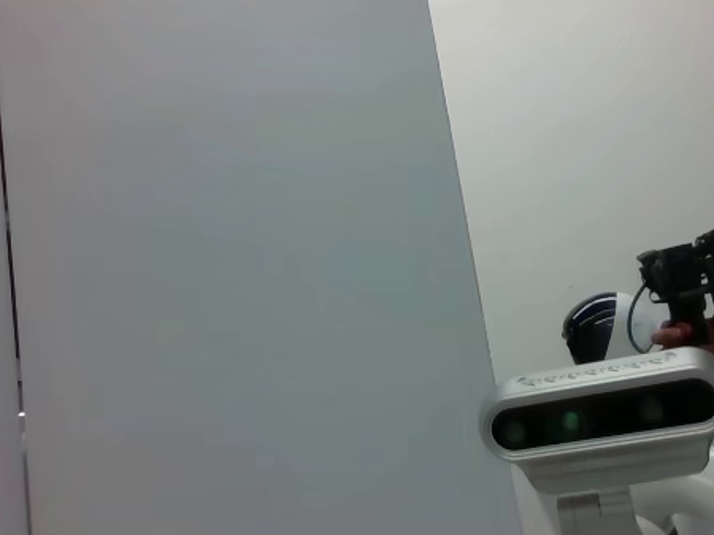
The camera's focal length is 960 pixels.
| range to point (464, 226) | 799 mm. |
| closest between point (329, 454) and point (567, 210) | Point (329, 454). |
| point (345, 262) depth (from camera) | 806 mm. |
